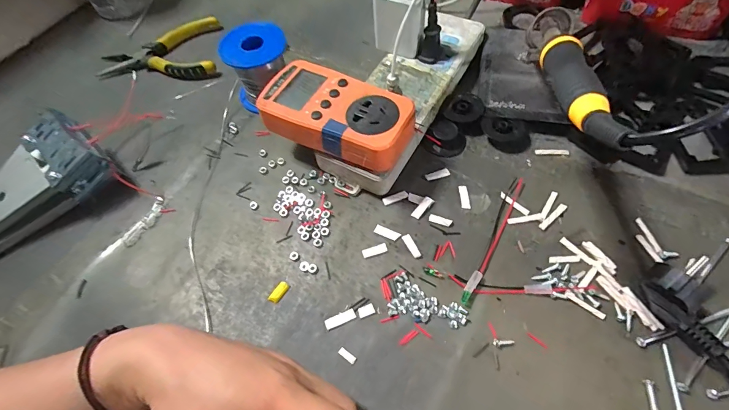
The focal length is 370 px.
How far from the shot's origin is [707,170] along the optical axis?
324 millimetres

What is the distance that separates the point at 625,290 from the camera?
27.1 centimetres

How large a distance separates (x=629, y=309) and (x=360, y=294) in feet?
0.640

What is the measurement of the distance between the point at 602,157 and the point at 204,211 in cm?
37.4

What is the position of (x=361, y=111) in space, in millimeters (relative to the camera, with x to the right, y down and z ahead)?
(-2, -76, 300)

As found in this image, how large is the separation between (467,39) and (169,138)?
1.133ft

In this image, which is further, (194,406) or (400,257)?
(400,257)

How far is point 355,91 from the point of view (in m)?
0.314

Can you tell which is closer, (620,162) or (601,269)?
(601,269)

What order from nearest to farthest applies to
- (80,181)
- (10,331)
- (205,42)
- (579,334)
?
1. (579,334)
2. (10,331)
3. (80,181)
4. (205,42)

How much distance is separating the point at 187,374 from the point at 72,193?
27.5 centimetres

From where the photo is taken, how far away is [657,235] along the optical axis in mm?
297

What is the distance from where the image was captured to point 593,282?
27.7cm

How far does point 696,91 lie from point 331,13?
441mm

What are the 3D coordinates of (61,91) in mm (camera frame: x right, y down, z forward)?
(-450, -168, 543)

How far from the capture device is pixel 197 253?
0.318 m

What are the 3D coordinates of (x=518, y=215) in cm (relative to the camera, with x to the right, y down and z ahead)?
(13.1, 0.9, 31.2)

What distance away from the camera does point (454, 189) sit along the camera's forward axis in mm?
332

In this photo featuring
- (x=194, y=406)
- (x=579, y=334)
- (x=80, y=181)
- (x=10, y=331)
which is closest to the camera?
(x=194, y=406)

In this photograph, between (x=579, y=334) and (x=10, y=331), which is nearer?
(x=579, y=334)

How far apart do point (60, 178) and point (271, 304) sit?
246 mm

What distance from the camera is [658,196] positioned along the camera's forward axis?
12.41 inches

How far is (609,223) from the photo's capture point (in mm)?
303
